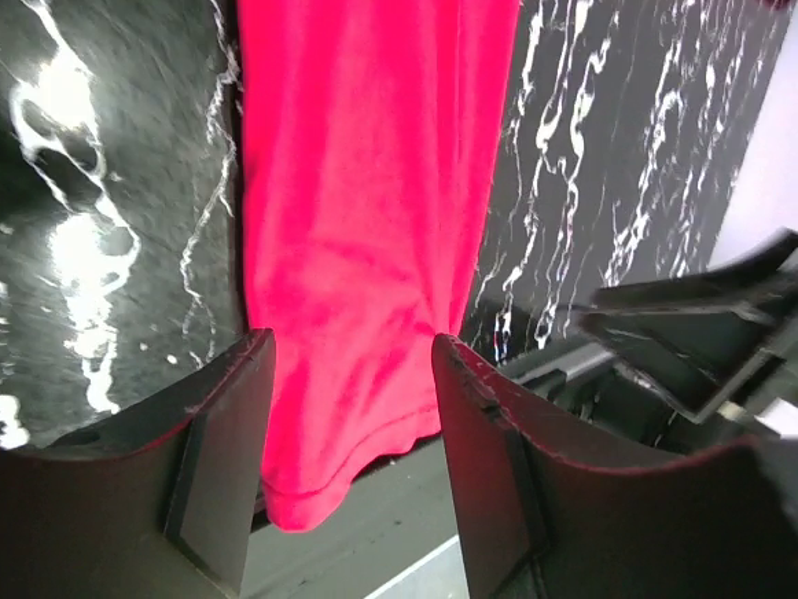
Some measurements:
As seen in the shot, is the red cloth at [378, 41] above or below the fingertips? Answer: above
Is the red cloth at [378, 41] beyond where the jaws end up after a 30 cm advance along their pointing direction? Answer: no
